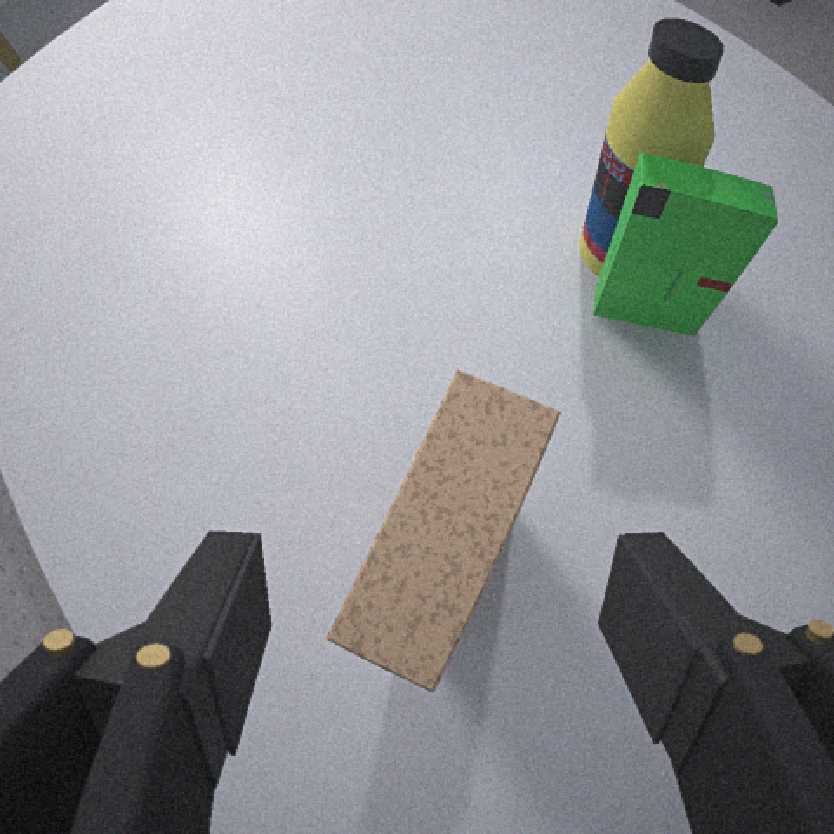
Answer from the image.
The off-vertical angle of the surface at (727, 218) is 0°.
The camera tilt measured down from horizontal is 71°.
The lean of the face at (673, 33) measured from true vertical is 90°.
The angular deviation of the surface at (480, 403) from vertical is 90°.
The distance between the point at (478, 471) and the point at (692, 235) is 0.17 metres.
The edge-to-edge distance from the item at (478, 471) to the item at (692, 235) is 0.12 metres.
